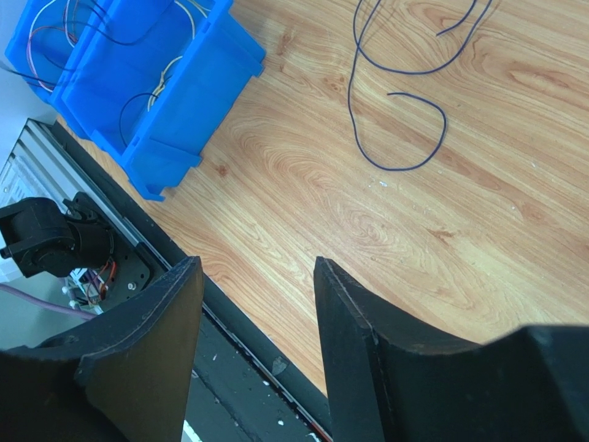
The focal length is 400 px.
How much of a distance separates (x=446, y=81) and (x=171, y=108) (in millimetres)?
280

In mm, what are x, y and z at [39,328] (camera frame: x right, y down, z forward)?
(-413, 175, 602)

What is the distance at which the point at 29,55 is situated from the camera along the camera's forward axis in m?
0.52

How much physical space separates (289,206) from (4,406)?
0.41m

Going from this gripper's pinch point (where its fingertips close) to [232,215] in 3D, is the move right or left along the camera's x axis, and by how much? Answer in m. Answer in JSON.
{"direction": "left", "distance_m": 0.063}

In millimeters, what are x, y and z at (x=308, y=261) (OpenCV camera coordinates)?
(14, 44, 438)

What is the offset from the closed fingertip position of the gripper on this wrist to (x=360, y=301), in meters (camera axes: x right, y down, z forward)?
(0.030, 0.003, -0.050)

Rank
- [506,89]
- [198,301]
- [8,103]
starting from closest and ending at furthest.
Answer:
[198,301] < [506,89] < [8,103]

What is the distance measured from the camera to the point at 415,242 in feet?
1.30

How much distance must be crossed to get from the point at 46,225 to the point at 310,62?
1.175 ft

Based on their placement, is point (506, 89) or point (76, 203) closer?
point (506, 89)

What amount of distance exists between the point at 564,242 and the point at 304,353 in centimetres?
26.1

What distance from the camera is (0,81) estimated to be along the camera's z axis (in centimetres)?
59.4

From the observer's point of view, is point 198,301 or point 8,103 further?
point 8,103

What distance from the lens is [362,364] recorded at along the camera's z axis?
0.08 metres

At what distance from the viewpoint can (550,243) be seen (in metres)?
0.35

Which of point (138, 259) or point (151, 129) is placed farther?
point (138, 259)

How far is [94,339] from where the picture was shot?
0.07m

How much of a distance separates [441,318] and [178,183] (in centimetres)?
34.8

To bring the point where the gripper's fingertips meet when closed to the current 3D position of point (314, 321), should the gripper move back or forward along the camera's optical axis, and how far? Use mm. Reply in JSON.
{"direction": "forward", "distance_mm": 281}

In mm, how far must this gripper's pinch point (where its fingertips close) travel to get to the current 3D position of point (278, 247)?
305

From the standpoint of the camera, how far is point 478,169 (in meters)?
0.38

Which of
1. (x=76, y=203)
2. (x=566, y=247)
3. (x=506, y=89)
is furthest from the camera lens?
(x=76, y=203)

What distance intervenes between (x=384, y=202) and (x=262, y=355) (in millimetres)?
227

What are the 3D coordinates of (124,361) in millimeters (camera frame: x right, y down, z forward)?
(-29, 24, 65)

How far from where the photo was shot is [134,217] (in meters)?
0.57

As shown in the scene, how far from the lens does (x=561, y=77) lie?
36.0cm
